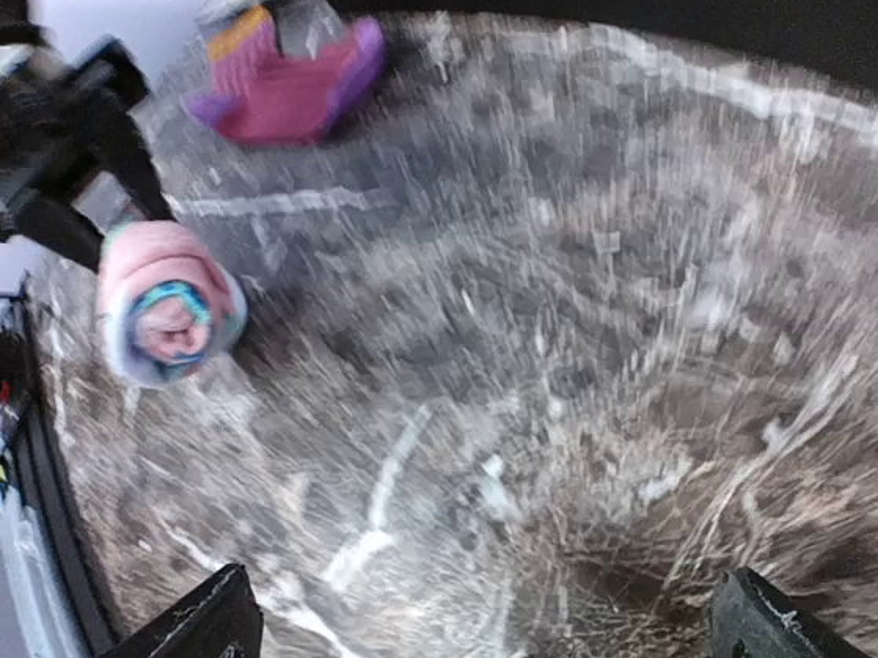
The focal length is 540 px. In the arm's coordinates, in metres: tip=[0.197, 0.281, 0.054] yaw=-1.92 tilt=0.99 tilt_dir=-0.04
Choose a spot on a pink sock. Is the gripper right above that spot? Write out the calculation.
Pink sock: at (270, 96)
Going straight down, the gripper lands at: (559, 598)
Gap right in the image ≈ -0.168 m
Gap up in the image ≈ 0.277 m
Image right, in the arm's axes = (cos(yaw), sin(yaw)) = (cos(-1.92), sin(-1.92)) = (-0.342, -0.940)
Image up, in the arm's axes = (-sin(yaw), cos(yaw)) = (0.940, -0.342)
Move = gap right · image right + gap up · image up = -0.168 · (-0.342, -0.940) + 0.277 · (0.940, -0.342) = (0.318, 0.063) m
New position = tip + move = (0.197, 0.281) + (0.318, 0.063) = (0.515, 0.344) m
Distance to move = √(0.318² + 0.063²) = 0.324 m
Lined up (within 0.02 m)? 0.324 ≥ 0.02, so no
